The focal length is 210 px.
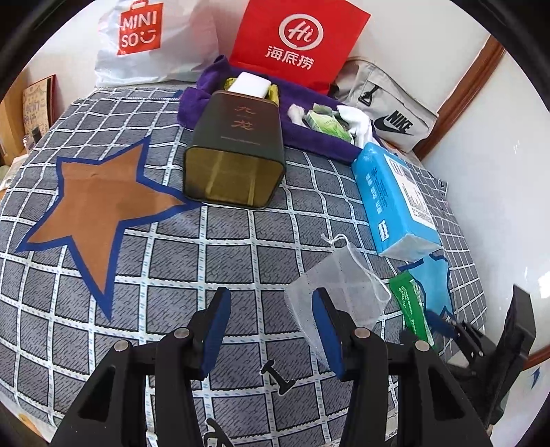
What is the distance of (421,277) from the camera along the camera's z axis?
0.779 feet

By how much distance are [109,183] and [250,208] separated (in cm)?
14.5

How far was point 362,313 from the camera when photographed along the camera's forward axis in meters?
0.179

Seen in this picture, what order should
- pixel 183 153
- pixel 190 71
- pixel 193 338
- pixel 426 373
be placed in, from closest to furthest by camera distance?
pixel 426 373 → pixel 193 338 → pixel 183 153 → pixel 190 71

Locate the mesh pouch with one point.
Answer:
(343,285)

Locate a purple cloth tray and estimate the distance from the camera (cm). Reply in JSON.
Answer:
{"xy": [309, 133], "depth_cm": 24.9}

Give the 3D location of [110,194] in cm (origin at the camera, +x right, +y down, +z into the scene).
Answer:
(-14.8, -4.1, 15.0)

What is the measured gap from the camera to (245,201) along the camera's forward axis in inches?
7.46

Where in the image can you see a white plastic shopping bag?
(148, 38)

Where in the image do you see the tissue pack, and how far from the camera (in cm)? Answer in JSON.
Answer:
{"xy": [392, 199], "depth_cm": 21.0}

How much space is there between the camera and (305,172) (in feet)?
0.831

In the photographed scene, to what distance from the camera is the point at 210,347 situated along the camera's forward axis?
0.075 m

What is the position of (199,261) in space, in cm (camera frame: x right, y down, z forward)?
(-5.5, 1.7, 15.5)

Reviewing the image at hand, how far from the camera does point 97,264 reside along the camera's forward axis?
0.120 m

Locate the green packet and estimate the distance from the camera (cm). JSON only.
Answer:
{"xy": [412, 305], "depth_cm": 19.8}

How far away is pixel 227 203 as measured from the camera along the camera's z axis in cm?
19.0

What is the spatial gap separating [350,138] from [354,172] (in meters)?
0.070

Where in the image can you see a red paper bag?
[295, 41]

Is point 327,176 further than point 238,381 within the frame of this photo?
Yes

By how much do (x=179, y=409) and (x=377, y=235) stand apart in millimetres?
248

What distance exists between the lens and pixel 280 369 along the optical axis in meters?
0.135

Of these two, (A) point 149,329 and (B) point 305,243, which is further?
(B) point 305,243

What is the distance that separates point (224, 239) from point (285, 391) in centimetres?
13.1
